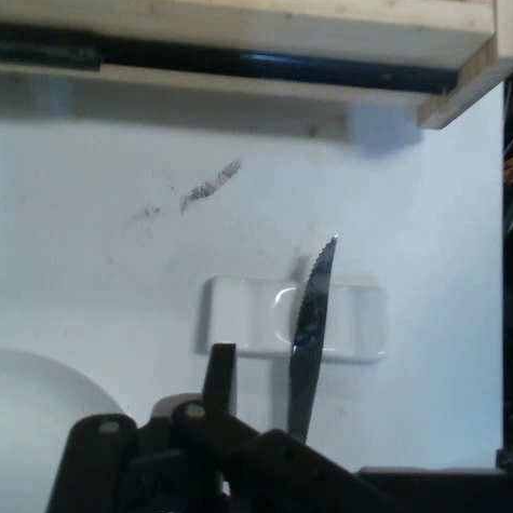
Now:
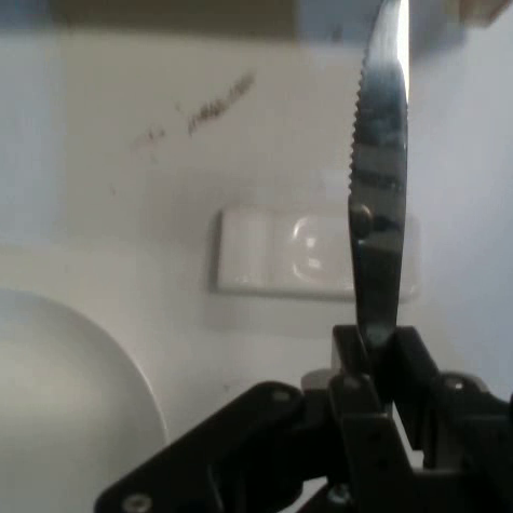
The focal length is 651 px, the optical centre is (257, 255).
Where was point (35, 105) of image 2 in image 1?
[44, 184]
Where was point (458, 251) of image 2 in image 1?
[418, 318]
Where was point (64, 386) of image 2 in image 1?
[63, 441]
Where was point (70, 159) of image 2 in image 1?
[75, 232]
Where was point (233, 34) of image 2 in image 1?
[223, 126]
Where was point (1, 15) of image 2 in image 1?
[16, 104]
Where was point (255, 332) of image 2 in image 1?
[240, 390]
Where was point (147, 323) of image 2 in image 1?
[141, 382]
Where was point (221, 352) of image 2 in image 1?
hidden
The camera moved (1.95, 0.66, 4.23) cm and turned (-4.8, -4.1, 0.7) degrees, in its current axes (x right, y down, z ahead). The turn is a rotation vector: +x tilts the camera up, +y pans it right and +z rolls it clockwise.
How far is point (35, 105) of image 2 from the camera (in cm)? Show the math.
Match in image 1: (44, 184)
Lens distortion: small
With the camera's turn undone = (44, 184) rotated by (4.8, 4.1, -0.7) degrees = (91, 133)
Parallax in x = 91 − 35 = 56 px
Pixels from centre = 91 − 257 = -166 px
Depth = (focal length × move right − pixels from centre × move ahead) / parallax = (651 × 1.95 − (-166) × 4.23) / 56 = (1269.45 − (-702.18)) / 56 = 1971.63 / 56 = 35.2 cm
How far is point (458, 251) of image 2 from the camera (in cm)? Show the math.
Match in image 1: (418, 318)
Lens distortion: small
With the camera's turn undone = (418, 318) rotated by (4.8, 4.1, -0.7) degrees = (468, 262)
Parallax in y = 262 − 251 = 11 px
Pixels from centre = 262 − 255 = 7 px
Depth = (focal length × move down − pixels from centre × move ahead) / parallax = (651 × 0.66 − 7 × 4.23) / 11 = (429.66 − 29.61) / 11 = 400.05 / 11 = 36.4 cm
